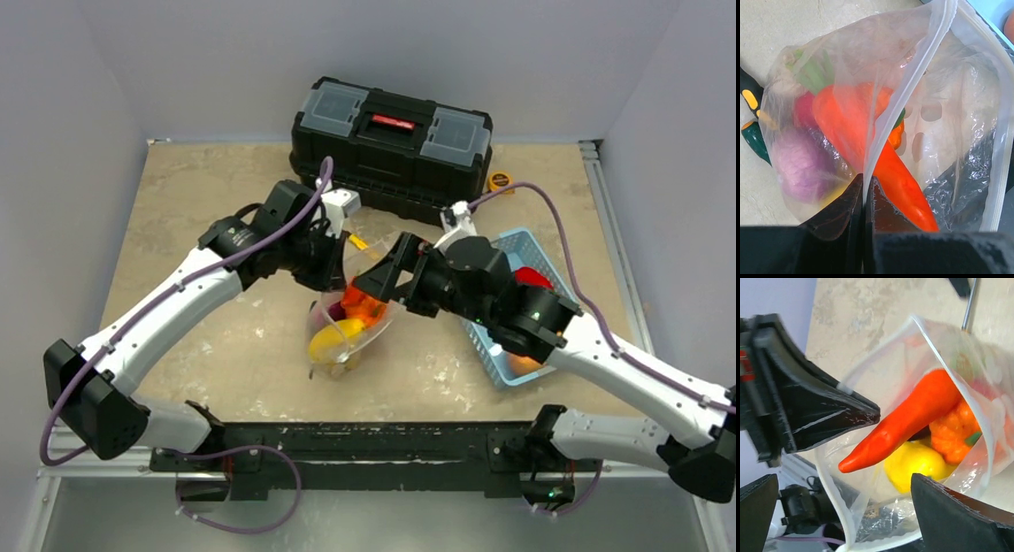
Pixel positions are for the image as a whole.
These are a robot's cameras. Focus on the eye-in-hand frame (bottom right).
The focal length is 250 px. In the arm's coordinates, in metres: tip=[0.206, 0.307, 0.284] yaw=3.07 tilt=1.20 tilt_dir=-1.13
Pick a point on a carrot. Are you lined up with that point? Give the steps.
Carrot: at (908, 420)
Where the gripper would land if lowered vertically: (1009, 472)
Gap right in the image ≈ -0.015 m
Gap up in the image ≈ 0.048 m
Image right, in the arm's axes = (cos(yaw), sin(yaw)) = (cos(3.07), sin(3.07)) = (-0.997, 0.072)
Image up, in the arm's axes = (-sin(yaw), cos(yaw)) = (-0.072, -0.997)
Move = gap right × image right + gap up × image up = -0.015 × (-0.997, 0.072) + 0.048 × (-0.072, -0.997) = (0.011, -0.049) m
Target = tip + move = (0.206, 0.307) + (0.011, -0.049) = (0.217, 0.258) m
Distance to move = √(0.011² + (-0.049)²) = 0.050 m
Lined up (within 0.02 m)? 0.050 ≥ 0.02, so no
